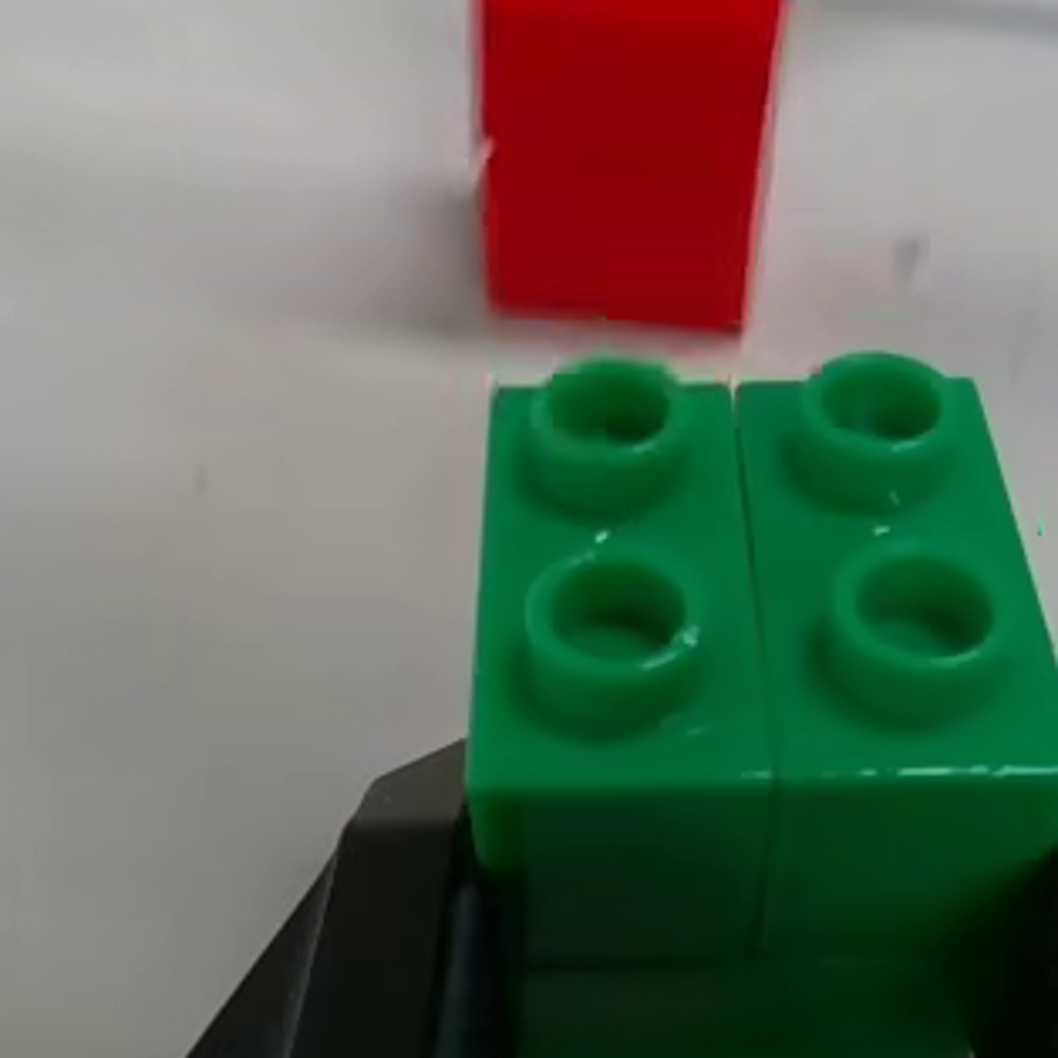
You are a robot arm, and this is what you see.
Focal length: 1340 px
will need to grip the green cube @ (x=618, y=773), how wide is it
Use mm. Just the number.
16
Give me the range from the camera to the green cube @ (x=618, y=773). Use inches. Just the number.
2.8
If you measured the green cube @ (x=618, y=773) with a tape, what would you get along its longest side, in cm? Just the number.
3.8
